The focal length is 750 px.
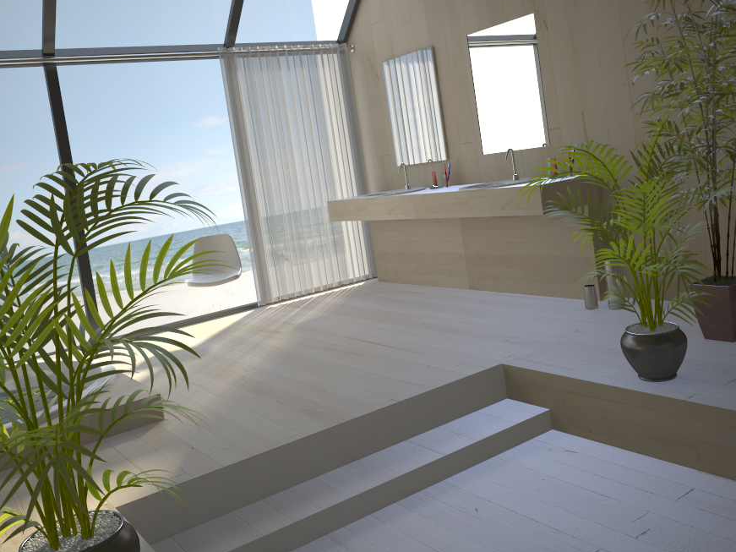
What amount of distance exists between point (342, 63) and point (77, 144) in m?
10.2

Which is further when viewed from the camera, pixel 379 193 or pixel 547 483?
pixel 379 193

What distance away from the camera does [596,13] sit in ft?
14.2

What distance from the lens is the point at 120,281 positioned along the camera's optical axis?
15499 millimetres

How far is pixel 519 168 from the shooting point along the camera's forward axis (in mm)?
5100

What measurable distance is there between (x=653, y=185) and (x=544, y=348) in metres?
1.21

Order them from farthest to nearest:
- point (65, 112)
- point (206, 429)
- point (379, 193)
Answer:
point (65, 112) → point (379, 193) → point (206, 429)

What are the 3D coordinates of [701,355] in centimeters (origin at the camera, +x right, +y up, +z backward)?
(146, -35, -330)

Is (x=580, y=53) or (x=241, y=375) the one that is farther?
(x=580, y=53)

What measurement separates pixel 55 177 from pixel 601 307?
3.33 m

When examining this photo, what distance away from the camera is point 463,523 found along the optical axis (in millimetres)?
2718

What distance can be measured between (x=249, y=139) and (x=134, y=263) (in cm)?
1039

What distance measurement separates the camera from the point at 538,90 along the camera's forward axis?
4809 millimetres

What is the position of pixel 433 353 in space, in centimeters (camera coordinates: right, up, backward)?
(34, -41, -398)

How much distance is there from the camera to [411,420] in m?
3.33

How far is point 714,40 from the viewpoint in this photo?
3320 millimetres

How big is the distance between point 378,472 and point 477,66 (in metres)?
3.24

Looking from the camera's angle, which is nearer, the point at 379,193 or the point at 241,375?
the point at 241,375

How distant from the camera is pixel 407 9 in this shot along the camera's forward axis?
571 cm

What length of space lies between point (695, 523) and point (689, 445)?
42 cm

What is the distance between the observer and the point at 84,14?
14.8m

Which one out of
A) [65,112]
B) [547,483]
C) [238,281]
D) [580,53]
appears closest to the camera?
[547,483]

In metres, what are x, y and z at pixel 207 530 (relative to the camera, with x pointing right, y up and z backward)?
(-0.57, -0.90, -2.76)
